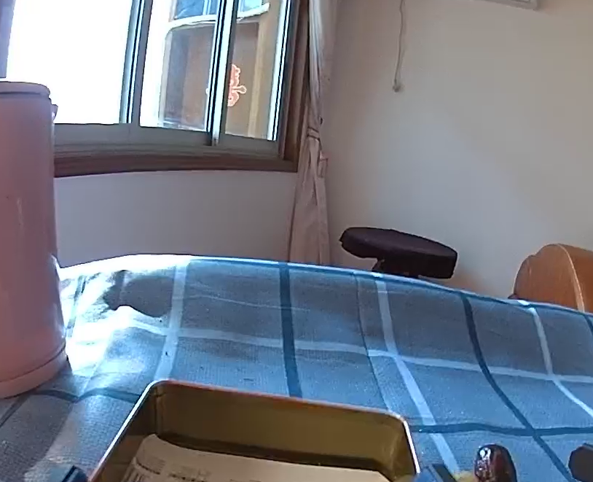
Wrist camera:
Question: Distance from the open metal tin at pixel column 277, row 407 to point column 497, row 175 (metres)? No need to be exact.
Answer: It comes to 2.51 m.

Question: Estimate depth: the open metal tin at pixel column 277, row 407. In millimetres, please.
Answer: It's about 242 mm away.

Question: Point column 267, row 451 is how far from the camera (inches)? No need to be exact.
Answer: I'd estimate 10 in.

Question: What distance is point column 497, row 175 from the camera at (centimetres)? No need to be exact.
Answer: Estimated at 240 cm.

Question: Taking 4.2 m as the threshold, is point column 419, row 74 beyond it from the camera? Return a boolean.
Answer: False

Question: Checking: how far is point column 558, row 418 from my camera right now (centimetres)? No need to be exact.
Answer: Depth: 35 cm.

